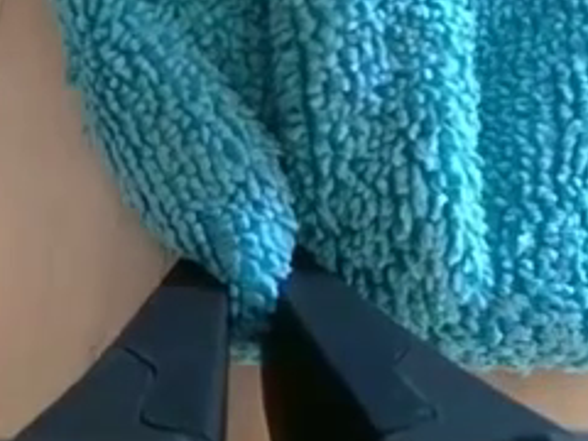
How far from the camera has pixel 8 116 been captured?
0.342 ft

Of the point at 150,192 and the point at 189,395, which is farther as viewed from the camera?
the point at 150,192

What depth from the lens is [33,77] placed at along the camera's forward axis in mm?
106

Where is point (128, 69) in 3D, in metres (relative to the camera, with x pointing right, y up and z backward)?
(-0.021, 0.019, -0.098)

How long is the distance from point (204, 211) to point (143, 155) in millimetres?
11

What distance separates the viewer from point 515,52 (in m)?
0.108

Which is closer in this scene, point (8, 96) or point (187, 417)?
point (187, 417)

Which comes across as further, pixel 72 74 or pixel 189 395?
pixel 72 74

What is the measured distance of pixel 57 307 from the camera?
0.334 ft

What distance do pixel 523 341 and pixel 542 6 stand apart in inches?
1.72

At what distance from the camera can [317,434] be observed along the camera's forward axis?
3.07 inches

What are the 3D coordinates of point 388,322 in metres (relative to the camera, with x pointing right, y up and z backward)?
(0.009, -0.010, -0.083)

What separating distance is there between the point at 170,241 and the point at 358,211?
0.077 ft

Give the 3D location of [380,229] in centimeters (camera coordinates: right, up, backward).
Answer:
(1.0, -0.1, -10.1)

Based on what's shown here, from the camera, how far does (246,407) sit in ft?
0.339

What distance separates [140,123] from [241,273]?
0.023 metres

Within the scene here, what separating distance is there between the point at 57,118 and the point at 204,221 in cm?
2.8

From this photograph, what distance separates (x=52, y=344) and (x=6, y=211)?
0.019 meters

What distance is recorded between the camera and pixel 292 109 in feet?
0.330

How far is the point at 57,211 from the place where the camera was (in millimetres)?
104

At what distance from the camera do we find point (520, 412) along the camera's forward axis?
0.068 meters
